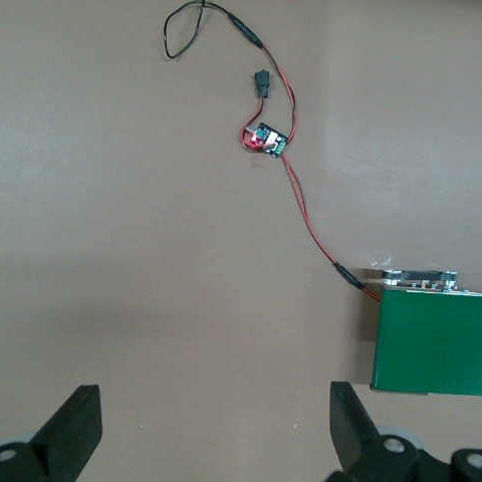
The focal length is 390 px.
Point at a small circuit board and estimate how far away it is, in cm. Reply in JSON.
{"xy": [264, 138], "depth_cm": 58.4}
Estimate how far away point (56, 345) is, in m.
0.617
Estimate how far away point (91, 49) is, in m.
0.575
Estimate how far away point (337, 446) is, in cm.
13.8
